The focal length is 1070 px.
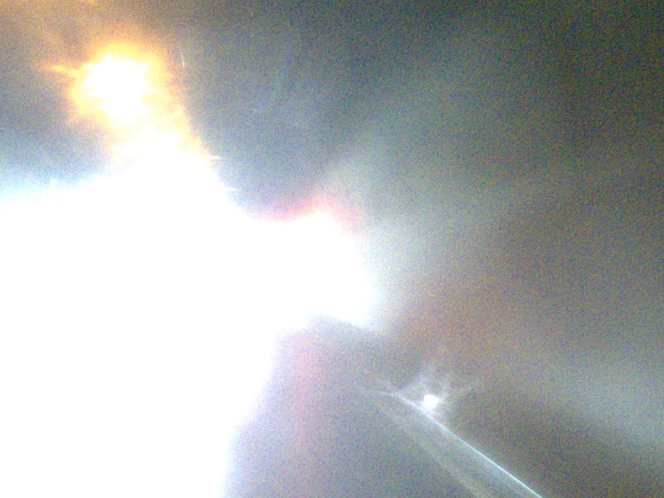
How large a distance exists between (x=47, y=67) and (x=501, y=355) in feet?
35.1

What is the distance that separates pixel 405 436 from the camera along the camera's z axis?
10.8 meters

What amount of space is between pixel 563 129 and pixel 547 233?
1.61 meters

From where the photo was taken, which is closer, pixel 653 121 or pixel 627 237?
pixel 653 121

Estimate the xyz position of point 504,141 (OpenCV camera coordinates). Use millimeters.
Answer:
(2174, -1292, 13763)

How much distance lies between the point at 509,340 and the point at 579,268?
2.38 meters

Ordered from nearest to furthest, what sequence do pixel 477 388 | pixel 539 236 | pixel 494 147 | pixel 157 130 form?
pixel 539 236 → pixel 477 388 → pixel 494 147 → pixel 157 130

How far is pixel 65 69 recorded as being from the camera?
2012 centimetres

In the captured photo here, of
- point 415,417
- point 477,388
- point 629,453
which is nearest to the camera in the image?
point 629,453

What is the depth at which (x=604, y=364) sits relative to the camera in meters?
10.1

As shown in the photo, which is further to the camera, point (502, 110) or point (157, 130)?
point (157, 130)

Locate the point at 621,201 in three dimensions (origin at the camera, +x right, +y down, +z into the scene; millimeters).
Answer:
(2526, -396, 9575)

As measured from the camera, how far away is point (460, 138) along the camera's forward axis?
1576cm

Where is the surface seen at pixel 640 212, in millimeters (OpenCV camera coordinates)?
(2667, -295, 9471)

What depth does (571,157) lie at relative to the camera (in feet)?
36.9

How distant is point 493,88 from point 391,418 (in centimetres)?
448

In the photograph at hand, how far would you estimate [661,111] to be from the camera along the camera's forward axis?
29.8 feet

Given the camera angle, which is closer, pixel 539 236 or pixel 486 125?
pixel 539 236

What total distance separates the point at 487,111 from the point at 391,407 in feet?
13.1

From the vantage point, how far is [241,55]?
2029 centimetres

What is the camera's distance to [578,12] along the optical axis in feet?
33.9

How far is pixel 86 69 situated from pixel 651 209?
13.2 meters

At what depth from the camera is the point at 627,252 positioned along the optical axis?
9.87 metres
